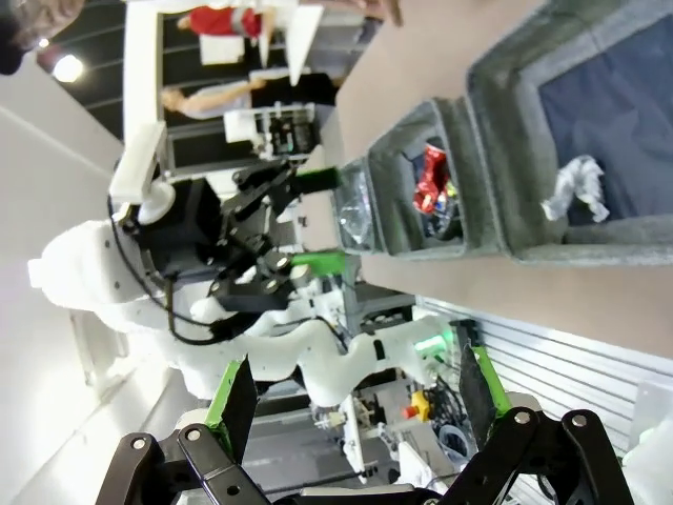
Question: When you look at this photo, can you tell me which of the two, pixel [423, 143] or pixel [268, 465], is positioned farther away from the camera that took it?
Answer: Pixel [268, 465] sits farther back.

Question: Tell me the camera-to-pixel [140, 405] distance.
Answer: 313 cm or so.

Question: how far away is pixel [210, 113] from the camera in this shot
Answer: 312 cm from the camera.

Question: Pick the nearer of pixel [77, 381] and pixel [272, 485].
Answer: pixel [77, 381]

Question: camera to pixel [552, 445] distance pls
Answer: Maybe 9 cm.

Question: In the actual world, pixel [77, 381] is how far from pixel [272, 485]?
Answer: Approximately 236 cm.

